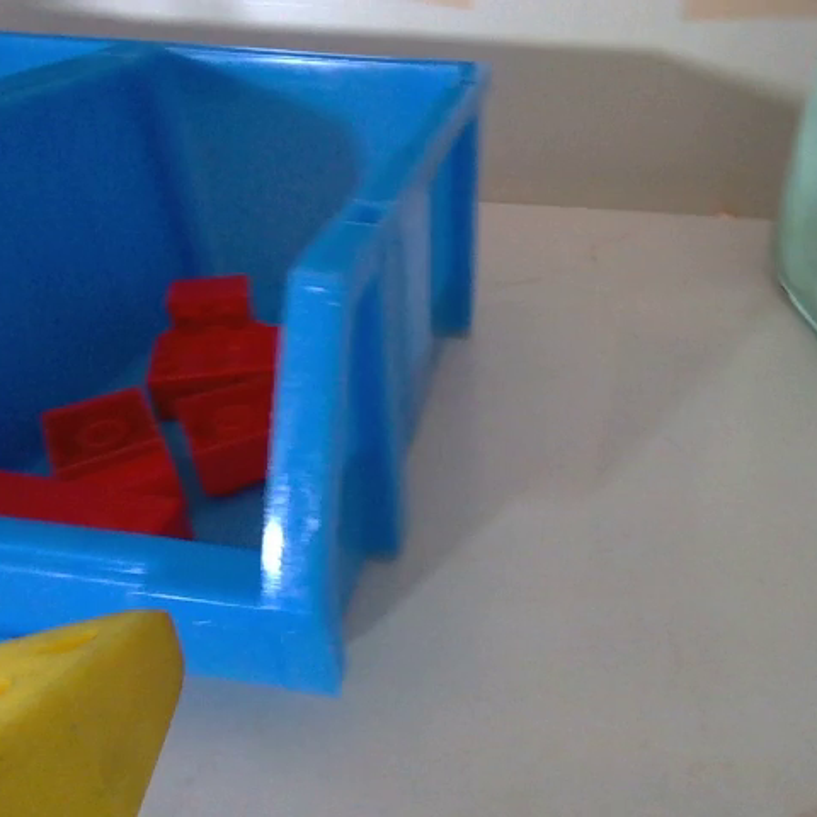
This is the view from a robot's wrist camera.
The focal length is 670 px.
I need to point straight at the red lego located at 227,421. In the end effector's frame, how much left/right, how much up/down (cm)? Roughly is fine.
left 10 centimetres, then down 3 centimetres
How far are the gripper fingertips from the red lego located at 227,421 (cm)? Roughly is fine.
17 centimetres
